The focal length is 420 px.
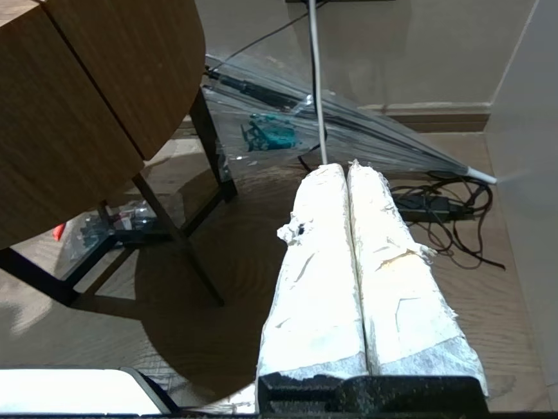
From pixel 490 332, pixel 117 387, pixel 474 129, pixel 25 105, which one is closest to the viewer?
pixel 25 105

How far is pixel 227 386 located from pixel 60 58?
1.913 feet

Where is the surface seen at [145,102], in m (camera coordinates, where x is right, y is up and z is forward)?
(-0.106, 0.086, 0.339)

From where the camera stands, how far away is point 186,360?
72.5cm

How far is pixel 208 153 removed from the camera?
727mm

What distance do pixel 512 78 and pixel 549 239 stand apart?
0.30m

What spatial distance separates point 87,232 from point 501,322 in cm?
77.8

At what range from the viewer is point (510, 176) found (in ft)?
2.39

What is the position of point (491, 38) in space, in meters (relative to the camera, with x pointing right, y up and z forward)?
(0.358, 0.289, 0.671)

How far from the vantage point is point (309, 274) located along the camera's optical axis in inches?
3.28

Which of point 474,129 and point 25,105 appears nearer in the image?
point 25,105

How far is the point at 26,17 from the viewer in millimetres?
234

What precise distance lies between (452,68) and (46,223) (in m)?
0.70

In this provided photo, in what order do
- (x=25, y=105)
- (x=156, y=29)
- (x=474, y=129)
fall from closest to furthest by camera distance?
(x=25, y=105), (x=156, y=29), (x=474, y=129)

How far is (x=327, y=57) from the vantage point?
74.4 cm

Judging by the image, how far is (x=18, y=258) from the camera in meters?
0.64

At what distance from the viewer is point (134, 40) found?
30.3cm

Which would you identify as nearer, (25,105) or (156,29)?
(25,105)

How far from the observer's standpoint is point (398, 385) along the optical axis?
6.3 cm

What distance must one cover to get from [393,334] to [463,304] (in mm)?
717

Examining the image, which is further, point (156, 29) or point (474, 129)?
point (474, 129)

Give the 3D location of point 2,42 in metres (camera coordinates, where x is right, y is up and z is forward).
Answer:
(-0.148, 0.090, 0.233)

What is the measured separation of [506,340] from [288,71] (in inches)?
23.87
